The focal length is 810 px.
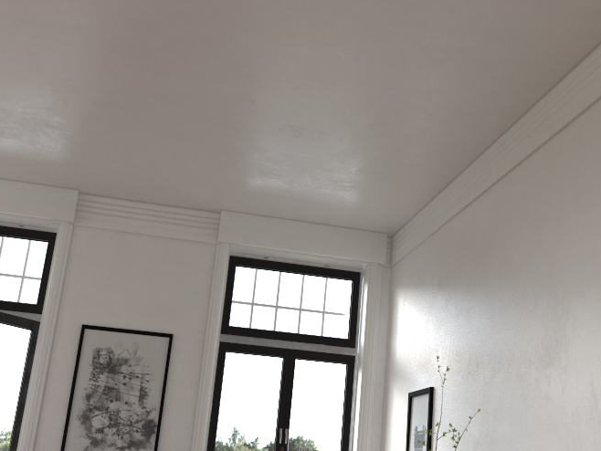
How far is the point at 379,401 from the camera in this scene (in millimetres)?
8463

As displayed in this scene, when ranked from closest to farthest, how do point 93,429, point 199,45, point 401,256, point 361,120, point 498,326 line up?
point 199,45
point 498,326
point 361,120
point 93,429
point 401,256

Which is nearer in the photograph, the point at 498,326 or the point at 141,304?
the point at 498,326

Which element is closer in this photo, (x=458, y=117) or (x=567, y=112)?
(x=567, y=112)

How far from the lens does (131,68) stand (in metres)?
5.73

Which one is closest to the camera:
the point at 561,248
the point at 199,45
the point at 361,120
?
the point at 561,248

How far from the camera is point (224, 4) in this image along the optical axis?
4.82m

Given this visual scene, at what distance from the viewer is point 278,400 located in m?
8.57

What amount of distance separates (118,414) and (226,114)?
11.1 ft

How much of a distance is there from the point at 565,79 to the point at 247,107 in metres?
2.33

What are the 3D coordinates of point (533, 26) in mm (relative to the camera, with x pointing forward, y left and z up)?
(4681, -1369, 1172)

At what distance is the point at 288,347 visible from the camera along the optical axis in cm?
872

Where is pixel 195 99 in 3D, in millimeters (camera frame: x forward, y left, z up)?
(6104, 772, 933)

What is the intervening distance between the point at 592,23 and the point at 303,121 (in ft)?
7.88

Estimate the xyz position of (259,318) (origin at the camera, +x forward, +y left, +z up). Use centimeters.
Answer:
(878, 43, -100)

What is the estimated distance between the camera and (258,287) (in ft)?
29.1

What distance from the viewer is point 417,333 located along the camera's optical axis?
763 centimetres

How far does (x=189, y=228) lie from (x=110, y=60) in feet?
10.3

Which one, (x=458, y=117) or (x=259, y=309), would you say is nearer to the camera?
(x=458, y=117)

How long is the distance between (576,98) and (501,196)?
123 cm

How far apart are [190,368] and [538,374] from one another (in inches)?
163

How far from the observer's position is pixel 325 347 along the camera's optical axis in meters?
8.79

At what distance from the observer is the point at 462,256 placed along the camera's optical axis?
6.71 m
